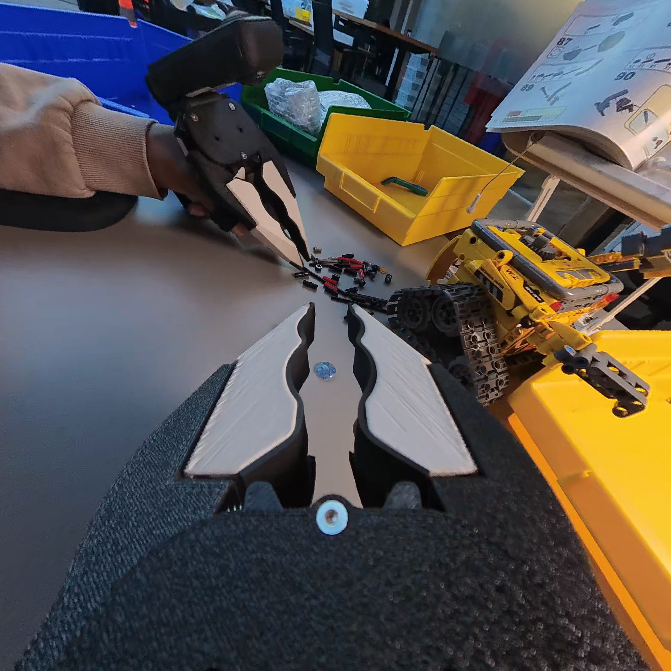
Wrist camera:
(1) Is pixel (x=17, y=410) or is pixel (x=637, y=356) the farther one from the camera?
Solution: pixel (x=637, y=356)
(2) Is pixel (x=196, y=350) or is pixel (x=609, y=667) the farther one from the camera?
Solution: pixel (x=196, y=350)
(3) Is pixel (x=151, y=184) or is pixel (x=193, y=361) the farther one from the camera?
Solution: pixel (x=151, y=184)
